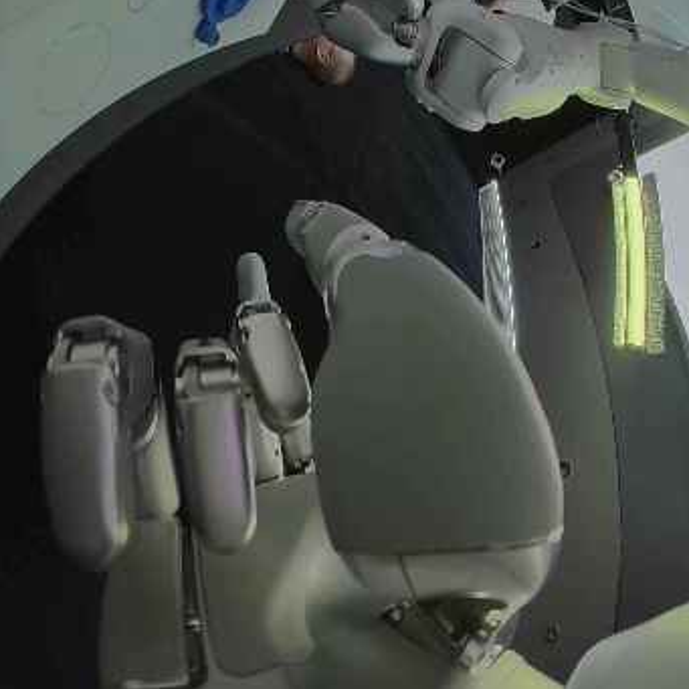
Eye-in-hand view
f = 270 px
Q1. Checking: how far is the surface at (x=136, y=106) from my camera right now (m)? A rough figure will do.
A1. 0.19 m

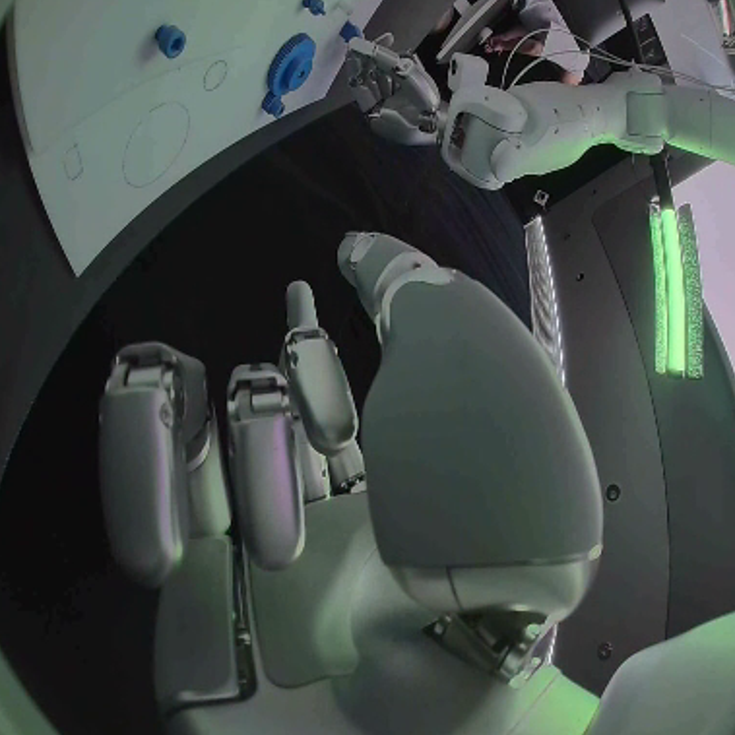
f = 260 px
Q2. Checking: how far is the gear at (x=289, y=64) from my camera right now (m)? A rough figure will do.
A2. 0.18 m

